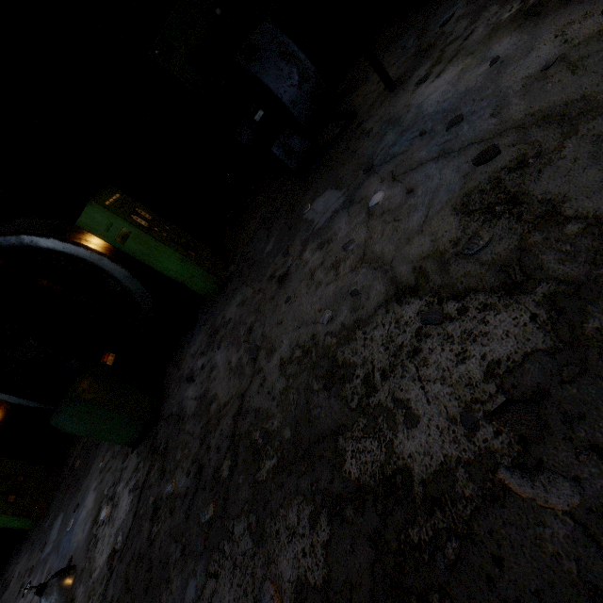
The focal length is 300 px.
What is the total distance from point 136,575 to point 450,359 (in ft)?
12.8

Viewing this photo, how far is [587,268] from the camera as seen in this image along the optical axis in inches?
60.0

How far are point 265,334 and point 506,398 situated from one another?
261cm

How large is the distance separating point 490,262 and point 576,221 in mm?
450

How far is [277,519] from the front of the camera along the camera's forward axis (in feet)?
7.14

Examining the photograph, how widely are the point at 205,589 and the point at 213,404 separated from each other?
1.74 meters

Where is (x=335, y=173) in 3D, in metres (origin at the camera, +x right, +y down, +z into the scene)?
(0.51, -1.91, 4.51)

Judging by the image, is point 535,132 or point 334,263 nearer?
point 535,132

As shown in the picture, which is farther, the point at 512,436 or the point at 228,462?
the point at 228,462

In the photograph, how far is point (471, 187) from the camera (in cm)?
238

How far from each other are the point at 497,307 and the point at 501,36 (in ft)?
10.5

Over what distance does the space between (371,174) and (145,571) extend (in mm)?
4979

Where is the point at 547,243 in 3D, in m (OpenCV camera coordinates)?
(1.41, -0.33, 1.73)

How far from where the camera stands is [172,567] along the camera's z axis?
9.12 ft

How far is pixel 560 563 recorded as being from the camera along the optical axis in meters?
1.12

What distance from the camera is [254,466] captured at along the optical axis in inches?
104

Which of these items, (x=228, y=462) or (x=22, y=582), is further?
(x=22, y=582)

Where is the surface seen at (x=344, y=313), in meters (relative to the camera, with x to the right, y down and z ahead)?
(0.39, 0.11, 2.76)

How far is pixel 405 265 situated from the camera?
2486 millimetres

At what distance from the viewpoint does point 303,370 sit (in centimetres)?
279

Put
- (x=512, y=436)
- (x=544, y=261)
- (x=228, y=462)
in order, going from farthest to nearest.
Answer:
(x=228, y=462) → (x=544, y=261) → (x=512, y=436)

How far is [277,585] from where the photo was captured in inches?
75.7

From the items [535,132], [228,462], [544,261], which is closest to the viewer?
[544,261]
